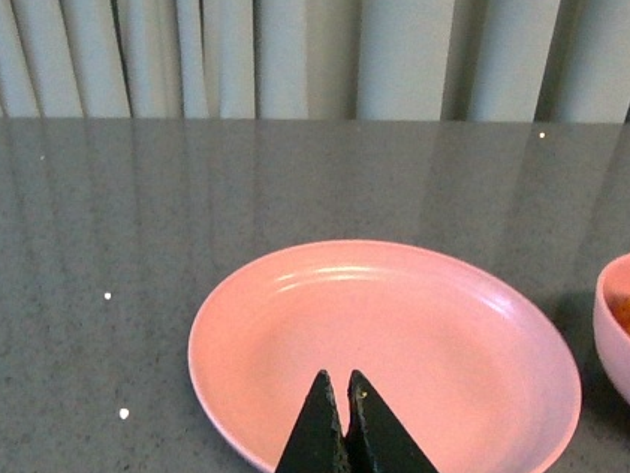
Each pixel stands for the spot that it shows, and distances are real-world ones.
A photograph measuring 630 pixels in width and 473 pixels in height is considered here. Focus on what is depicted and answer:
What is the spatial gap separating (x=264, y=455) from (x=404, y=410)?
85mm

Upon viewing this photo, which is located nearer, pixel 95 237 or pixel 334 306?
pixel 334 306

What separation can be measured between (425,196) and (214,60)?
277 mm

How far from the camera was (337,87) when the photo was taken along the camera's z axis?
0.698m

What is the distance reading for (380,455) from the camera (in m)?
0.076

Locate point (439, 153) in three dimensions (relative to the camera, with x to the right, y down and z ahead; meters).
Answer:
(0.125, -0.084, 0.619)

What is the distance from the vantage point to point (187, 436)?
282 mm

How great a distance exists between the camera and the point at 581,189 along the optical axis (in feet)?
1.841

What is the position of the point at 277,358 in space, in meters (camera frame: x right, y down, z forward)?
(-0.021, 0.067, 0.326)

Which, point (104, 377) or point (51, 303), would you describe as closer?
point (104, 377)

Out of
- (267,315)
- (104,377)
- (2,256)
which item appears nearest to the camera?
(104,377)

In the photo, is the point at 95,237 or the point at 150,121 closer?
the point at 95,237

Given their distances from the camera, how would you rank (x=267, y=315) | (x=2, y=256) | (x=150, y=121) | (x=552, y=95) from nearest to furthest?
(x=267, y=315)
(x=2, y=256)
(x=150, y=121)
(x=552, y=95)

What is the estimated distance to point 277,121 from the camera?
0.674m

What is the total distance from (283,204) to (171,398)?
0.766 ft

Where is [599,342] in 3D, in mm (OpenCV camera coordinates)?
(141, 53, 305)

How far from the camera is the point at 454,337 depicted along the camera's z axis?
13.71 inches

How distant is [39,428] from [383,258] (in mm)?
225

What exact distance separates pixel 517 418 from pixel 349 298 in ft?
0.396

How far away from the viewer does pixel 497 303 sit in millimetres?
356

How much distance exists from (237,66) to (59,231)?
11.24 inches

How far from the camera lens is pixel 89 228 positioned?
0.450 meters

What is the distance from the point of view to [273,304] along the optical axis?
1.176ft
